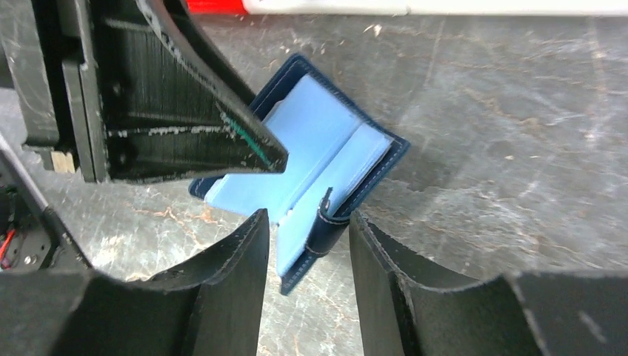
<question>Given point (18, 67) and point (305, 87), return the one closer to the camera.</question>
<answer>Point (18, 67).</answer>
<question>Range to point (255, 319)?</question>
<answer>10.1cm.</answer>
<question>Would you say point (165, 170) lies more than 10cm from where the camera is? Answer yes or no.</question>
<answer>Yes.</answer>
<question>Nearer to camera: point (403, 166), or point (392, 150)?</question>
<answer>Point (392, 150).</answer>
<question>Find the real distance, not the image one, between point (165, 170) and point (18, 67).</question>
<answer>5.9cm.</answer>
<question>Please estimate how far point (403, 166) lies from point (305, 87).</question>
<answer>8.5cm.</answer>
